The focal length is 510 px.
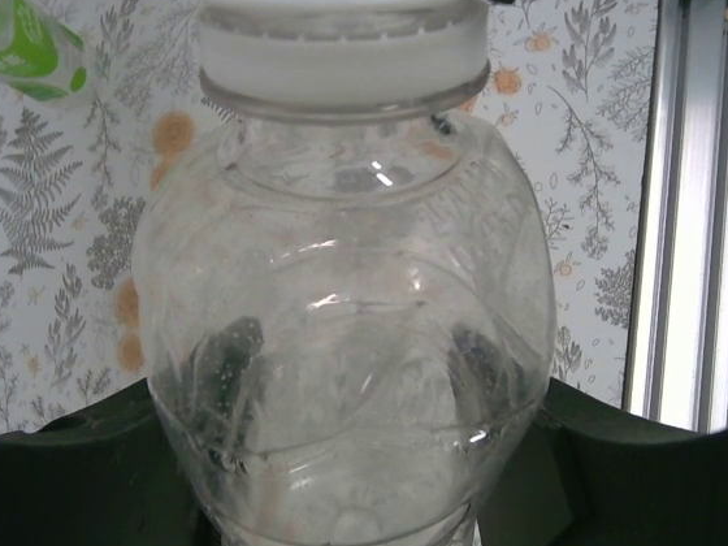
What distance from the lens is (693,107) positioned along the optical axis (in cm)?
35.7

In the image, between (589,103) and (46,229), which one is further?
(46,229)

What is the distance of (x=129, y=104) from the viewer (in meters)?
0.44

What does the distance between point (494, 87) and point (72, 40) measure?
0.35 metres

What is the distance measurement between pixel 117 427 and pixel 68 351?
425mm

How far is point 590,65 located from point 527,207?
115 millimetres

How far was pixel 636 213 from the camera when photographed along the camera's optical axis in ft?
1.17

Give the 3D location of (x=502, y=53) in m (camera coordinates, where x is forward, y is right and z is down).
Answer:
(0.385, 0.105, -0.166)

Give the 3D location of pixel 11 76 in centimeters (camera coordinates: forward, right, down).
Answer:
(38.4, -27.6, -15.4)

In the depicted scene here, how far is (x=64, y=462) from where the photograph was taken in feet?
0.17

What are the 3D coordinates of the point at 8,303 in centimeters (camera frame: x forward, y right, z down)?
(44.7, -32.0, 2.8)

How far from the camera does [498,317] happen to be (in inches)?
13.78

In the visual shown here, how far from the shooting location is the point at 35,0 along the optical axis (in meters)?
0.48

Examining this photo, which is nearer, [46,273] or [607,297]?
[607,297]

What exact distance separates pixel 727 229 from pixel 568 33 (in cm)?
17.8

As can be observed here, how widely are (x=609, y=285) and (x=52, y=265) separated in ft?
1.49

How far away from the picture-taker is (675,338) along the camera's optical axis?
34.5cm

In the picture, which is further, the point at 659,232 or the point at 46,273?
the point at 46,273

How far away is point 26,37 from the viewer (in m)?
0.37

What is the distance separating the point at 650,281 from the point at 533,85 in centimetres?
16.4

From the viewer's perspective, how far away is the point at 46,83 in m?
0.40
